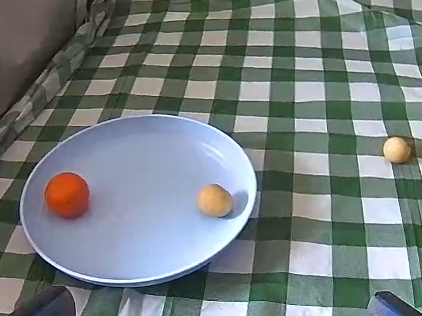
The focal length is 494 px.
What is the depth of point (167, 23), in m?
0.669
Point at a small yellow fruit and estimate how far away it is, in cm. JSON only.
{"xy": [214, 198], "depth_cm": 38.9}
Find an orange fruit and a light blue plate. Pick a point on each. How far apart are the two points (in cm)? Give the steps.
Orange fruit: at (67, 193), depth ~ 39.5 cm
Light blue plate: at (127, 252), depth ~ 37.8 cm
Difference in the image plane ~ 7.1 cm
Depth difference = 39.5 - 37.8 = 1.7 cm
Total distance = sqrt(difference in the image plane**2 + depth difference**2) = sqrt(7.1**2 + 1.7**2) = 7.3 cm
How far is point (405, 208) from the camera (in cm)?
40.7
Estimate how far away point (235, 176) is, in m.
0.422
